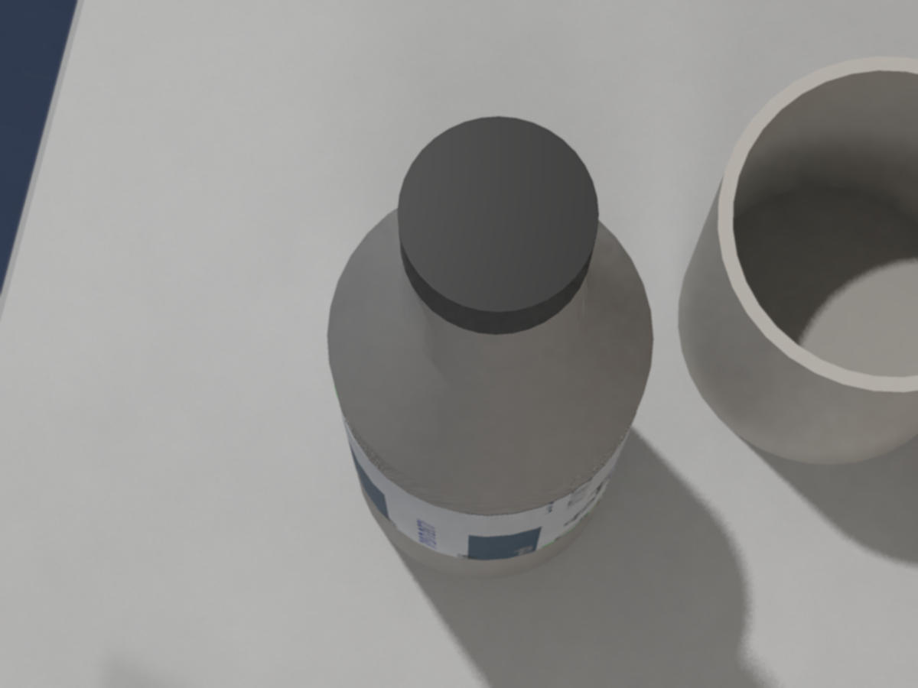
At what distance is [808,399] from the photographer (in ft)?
1.79

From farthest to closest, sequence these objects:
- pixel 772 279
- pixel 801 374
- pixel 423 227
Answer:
pixel 772 279 > pixel 801 374 > pixel 423 227

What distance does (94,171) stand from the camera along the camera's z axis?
62.8 cm

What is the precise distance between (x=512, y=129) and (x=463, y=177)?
0.01m

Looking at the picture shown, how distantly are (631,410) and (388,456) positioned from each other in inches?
1.77

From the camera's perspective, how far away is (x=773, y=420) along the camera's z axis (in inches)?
22.82

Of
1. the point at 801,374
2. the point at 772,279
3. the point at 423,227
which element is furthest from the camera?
the point at 772,279

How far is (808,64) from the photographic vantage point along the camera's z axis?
633 mm

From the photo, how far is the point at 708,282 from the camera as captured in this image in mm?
551

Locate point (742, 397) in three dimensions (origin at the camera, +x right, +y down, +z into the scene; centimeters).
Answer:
(6.3, 1.2, 57.9)

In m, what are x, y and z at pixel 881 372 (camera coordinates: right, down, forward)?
(0.100, 0.007, 0.614)

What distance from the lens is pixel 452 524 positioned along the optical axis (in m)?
0.52

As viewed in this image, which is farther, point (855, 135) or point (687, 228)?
point (687, 228)

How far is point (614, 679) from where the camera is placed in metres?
0.60

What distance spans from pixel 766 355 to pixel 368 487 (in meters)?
0.09

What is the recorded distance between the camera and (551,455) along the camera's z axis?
1.521 ft

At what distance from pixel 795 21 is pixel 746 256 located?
2.42 inches

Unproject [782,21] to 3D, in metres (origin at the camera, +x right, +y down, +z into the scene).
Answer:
(0.079, -0.079, 0.635)

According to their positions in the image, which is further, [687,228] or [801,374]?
[687,228]

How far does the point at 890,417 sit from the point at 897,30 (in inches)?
4.95

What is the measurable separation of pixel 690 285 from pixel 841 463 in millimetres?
61

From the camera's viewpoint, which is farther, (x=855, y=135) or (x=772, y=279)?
(x=772, y=279)

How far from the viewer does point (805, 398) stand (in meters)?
0.54
